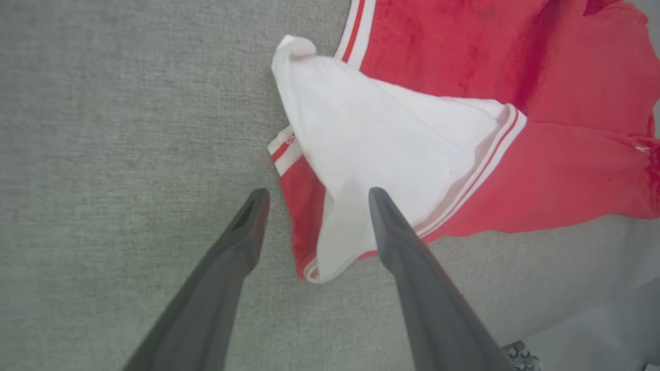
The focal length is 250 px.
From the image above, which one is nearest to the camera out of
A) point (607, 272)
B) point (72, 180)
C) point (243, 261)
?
point (243, 261)

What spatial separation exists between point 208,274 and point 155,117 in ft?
0.293

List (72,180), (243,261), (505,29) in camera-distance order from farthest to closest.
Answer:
(505,29), (72,180), (243,261)

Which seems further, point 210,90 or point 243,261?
point 210,90

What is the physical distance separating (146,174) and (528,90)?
26.0 cm

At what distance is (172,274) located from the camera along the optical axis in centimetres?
12.1

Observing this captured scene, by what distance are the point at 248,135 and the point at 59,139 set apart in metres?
0.081

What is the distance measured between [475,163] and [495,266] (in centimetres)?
10.4

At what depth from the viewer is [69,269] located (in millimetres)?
108

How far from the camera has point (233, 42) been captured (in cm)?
13.0

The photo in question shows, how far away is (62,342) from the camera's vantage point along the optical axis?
108mm

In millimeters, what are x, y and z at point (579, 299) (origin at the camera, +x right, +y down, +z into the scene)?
(264, 131, 251)

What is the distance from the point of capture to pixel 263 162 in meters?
0.134

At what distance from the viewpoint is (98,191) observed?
0.362 ft

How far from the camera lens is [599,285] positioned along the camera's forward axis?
26.4 centimetres

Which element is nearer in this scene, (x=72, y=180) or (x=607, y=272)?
(x=72, y=180)

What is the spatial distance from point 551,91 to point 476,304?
181 mm

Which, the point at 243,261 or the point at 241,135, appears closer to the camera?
the point at 243,261

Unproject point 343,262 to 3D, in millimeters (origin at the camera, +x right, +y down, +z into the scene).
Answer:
(8, 46, 135)

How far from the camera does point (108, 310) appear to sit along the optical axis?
113 millimetres

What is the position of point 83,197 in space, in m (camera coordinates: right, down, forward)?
(-0.109, 0.010, 0.109)

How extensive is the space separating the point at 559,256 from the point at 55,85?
0.378 m

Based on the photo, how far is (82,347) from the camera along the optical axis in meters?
0.111
